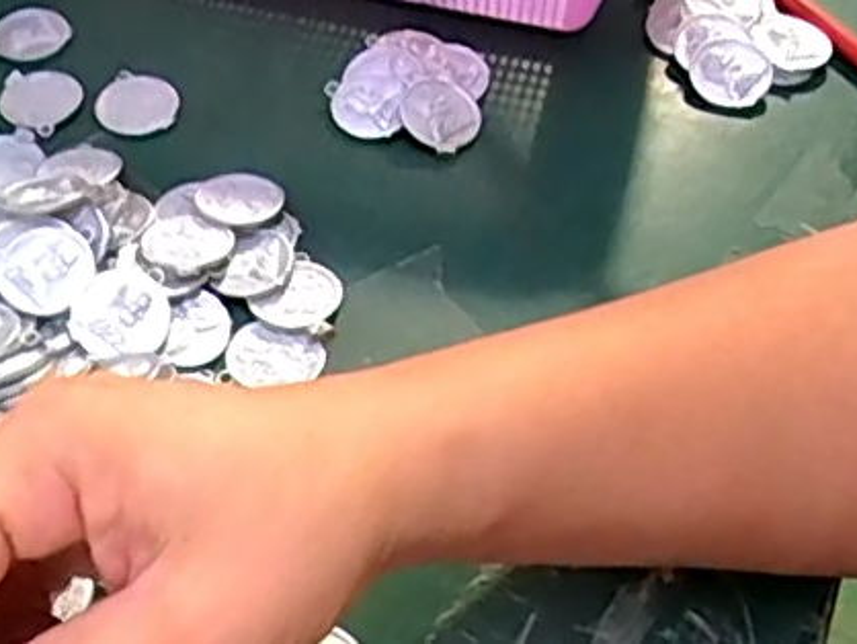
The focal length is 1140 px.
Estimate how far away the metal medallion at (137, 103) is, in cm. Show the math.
Endpoints: (94, 103), (180, 103)
True span ≈ 3.1 cm
Span in pixels = 180 - 94 = 86 px
Depth = focal length · true span / span in pixels = 1140 · 3.1 / 86 = 41.1 cm
